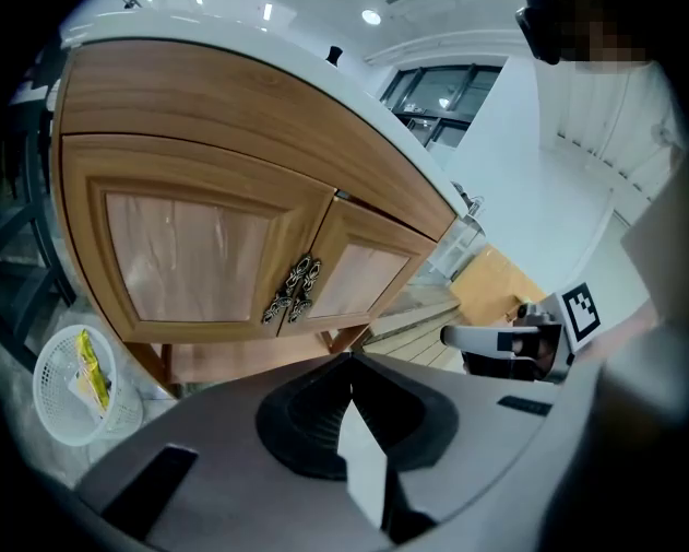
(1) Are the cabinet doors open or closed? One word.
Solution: Closed
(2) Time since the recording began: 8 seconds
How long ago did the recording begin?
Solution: The recording began 8 seconds ago.
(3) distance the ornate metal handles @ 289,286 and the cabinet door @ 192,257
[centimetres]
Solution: about 12 centimeters
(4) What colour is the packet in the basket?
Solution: Mostly yellow
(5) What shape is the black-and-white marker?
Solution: The marker is square.
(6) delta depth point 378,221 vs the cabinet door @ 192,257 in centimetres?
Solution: about 8 centimeters
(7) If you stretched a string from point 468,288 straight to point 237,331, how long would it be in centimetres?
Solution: about 241 centimeters
